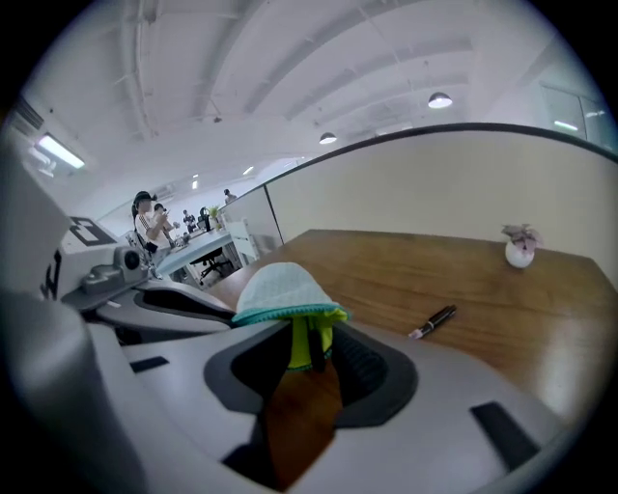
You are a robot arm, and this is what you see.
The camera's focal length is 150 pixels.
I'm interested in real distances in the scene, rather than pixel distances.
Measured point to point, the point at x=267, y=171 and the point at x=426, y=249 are 5.32 m apart.
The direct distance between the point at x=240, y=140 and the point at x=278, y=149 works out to 1.14 m.
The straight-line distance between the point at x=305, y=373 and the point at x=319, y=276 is 0.19 m.
